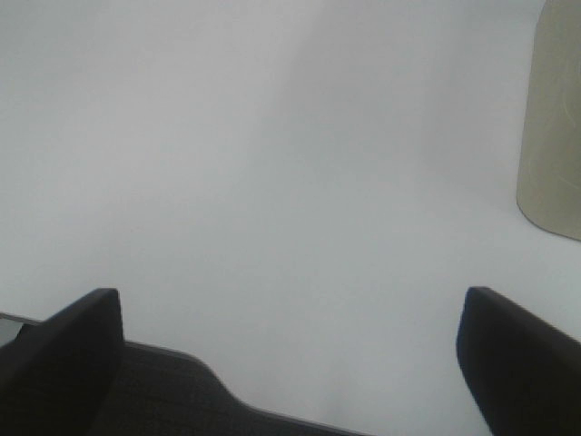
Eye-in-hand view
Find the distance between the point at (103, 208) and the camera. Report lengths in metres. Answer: 0.398
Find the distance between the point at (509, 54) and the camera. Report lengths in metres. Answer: 0.503
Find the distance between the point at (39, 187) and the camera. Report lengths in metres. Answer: 0.409
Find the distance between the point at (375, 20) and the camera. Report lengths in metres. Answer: 0.535
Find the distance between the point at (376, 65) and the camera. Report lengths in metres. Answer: 0.494
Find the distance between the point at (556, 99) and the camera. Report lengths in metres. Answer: 0.370
